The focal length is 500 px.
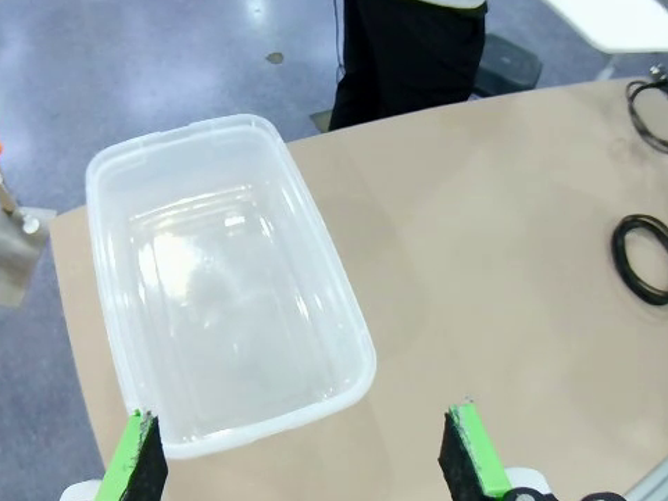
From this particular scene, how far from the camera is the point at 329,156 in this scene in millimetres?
673

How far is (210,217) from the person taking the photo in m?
0.59

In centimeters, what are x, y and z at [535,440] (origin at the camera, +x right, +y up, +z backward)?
(22.7, -20.7, -50.3)

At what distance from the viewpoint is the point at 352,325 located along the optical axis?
16.89 inches

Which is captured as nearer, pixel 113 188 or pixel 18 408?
pixel 113 188

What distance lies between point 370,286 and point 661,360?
42.1 cm

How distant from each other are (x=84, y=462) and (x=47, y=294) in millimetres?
561

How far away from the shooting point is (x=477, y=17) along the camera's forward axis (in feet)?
2.59

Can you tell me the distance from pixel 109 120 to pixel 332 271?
1.74m

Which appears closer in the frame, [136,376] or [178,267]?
[136,376]

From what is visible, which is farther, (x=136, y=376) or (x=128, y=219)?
(x=128, y=219)

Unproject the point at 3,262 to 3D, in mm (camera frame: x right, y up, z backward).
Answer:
(-1128, -23, -1469)

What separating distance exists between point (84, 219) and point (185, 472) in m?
0.34

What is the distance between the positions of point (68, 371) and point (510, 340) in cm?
127.3

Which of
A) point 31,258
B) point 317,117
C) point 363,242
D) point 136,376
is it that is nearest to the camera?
point 136,376

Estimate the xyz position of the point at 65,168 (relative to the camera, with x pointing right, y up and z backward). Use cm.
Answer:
(-100.4, 32.7, -170.5)

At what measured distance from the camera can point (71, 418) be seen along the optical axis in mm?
1249

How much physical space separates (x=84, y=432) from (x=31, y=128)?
129.4 centimetres

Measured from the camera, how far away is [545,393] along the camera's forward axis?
0.53m

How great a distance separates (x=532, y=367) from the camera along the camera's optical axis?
0.55 meters

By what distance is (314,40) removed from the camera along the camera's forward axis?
7.252ft

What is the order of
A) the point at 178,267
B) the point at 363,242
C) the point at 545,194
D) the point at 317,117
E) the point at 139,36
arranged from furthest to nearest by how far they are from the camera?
the point at 139,36 → the point at 317,117 → the point at 545,194 → the point at 363,242 → the point at 178,267

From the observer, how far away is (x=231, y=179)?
0.60 meters
